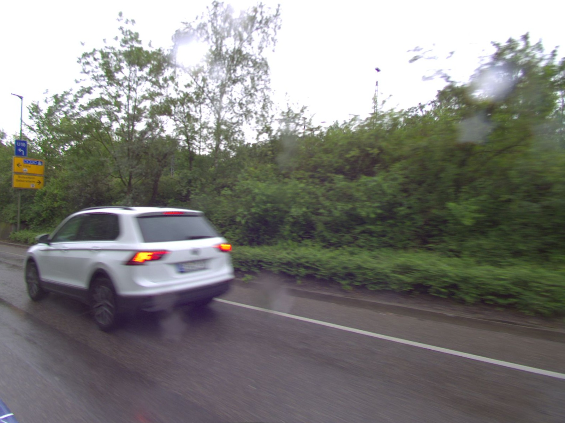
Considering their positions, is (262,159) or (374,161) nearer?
(374,161)

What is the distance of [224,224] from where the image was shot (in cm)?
378

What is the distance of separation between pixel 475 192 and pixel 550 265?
1.46 meters

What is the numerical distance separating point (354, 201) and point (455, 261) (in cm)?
279

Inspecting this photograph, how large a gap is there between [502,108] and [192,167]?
31.5 ft

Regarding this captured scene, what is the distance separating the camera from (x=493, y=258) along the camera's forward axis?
5.72 m

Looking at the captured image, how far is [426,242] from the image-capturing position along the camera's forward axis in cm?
689

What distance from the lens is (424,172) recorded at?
807cm

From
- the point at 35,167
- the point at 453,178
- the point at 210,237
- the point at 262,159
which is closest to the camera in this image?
the point at 210,237

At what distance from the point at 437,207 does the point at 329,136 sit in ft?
12.9

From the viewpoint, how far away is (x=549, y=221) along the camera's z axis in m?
5.85

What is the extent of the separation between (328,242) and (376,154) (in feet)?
10.5

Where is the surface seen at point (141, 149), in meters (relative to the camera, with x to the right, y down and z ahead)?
(-4.97, -2.12, 12.10)

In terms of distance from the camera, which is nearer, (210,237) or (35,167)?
(210,237)

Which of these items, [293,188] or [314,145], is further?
[314,145]

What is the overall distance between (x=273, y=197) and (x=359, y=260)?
308cm

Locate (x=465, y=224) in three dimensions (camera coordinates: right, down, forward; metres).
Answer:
(3.06, 0.21, 6.16)

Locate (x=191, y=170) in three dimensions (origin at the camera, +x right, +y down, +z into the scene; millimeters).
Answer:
(-3135, -1372, 11930)

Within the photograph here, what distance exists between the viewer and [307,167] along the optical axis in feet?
37.7

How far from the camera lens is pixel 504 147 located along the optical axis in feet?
21.0

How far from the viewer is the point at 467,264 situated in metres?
5.61

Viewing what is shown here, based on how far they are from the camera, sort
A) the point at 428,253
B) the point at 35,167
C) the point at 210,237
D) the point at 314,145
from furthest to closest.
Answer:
the point at 35,167 → the point at 314,145 → the point at 428,253 → the point at 210,237

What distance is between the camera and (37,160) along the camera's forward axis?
19503mm
